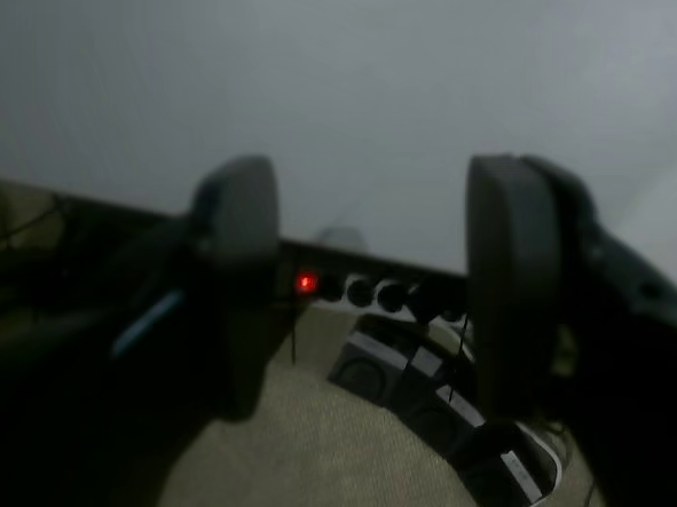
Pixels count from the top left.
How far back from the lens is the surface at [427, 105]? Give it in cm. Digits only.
16.9
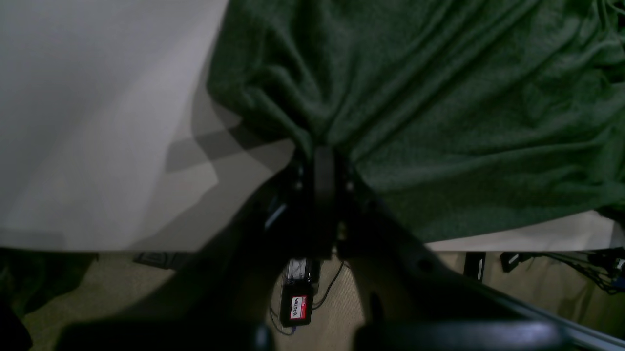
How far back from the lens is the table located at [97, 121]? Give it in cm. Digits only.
10.8
